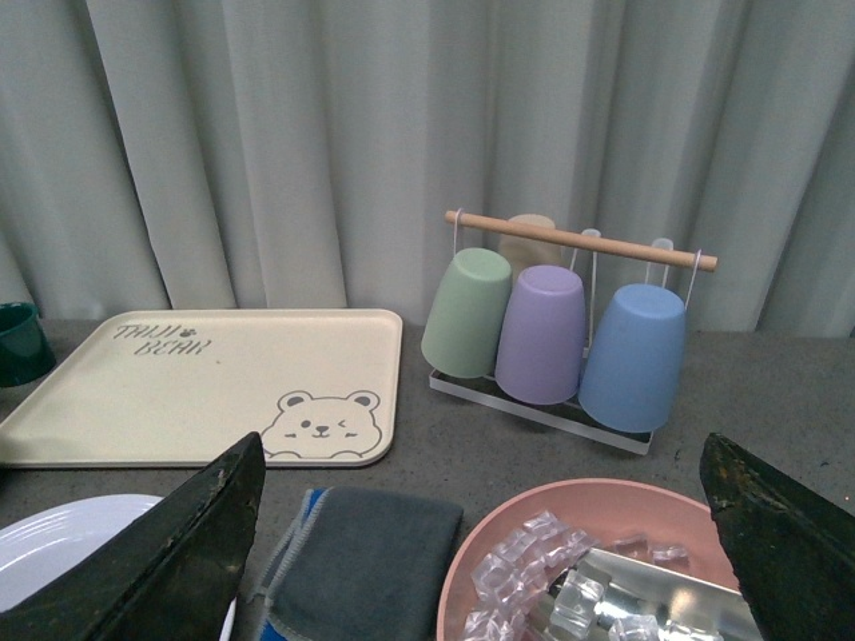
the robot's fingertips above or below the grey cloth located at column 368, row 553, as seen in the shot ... above
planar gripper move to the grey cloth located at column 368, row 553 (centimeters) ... 5.2 to the left and 26.3 down
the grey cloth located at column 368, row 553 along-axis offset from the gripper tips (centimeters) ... 17.3
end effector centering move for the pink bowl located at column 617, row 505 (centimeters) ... 11.1 to the right and 19.5 down
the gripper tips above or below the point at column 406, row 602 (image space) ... above
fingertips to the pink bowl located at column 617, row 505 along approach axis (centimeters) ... 15.7
